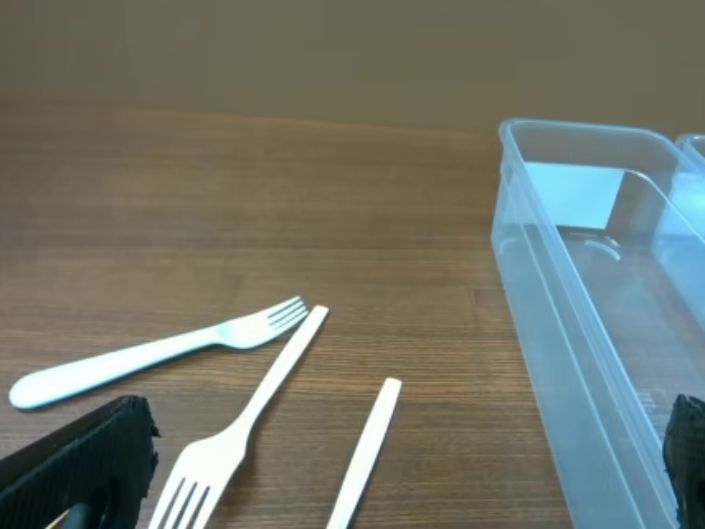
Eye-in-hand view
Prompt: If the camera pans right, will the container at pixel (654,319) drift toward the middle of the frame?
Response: yes

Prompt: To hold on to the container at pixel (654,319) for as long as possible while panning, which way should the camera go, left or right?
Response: right

